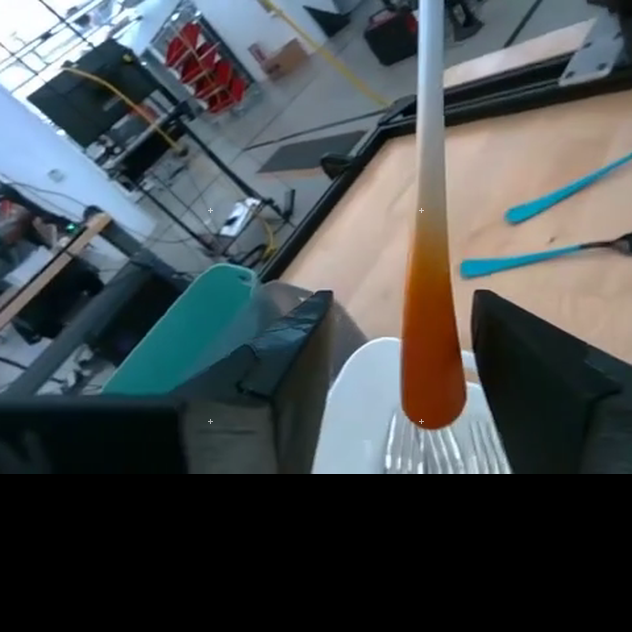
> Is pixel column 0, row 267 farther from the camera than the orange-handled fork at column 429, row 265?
yes
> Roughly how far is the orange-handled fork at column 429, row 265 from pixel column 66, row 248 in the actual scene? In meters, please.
approx. 2.52m
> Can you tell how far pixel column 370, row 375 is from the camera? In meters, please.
approx. 0.26m
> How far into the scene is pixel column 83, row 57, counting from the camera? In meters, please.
approx. 2.40m
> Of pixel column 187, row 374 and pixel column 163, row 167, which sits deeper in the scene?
pixel column 163, row 167
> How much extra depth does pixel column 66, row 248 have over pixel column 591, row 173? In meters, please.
approx. 1.95m
